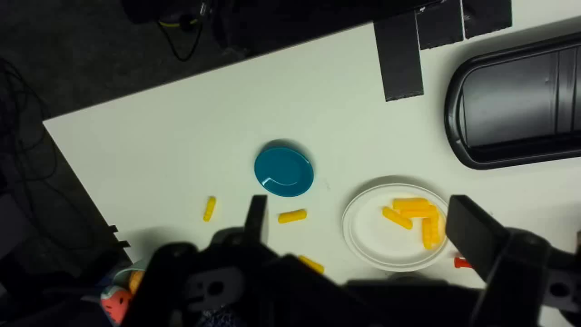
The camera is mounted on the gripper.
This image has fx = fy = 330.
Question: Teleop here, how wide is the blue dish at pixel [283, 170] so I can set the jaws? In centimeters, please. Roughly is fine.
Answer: 10 centimeters

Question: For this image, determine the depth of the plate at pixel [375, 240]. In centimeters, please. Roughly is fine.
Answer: 58 centimeters.

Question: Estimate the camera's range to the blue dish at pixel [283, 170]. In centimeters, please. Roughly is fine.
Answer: That's 55 centimeters.

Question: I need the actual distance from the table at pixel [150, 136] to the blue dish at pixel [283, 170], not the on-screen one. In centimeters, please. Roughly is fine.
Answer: Around 24 centimeters.

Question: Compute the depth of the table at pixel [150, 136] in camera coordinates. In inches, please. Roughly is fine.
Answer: Roughly 23 inches.

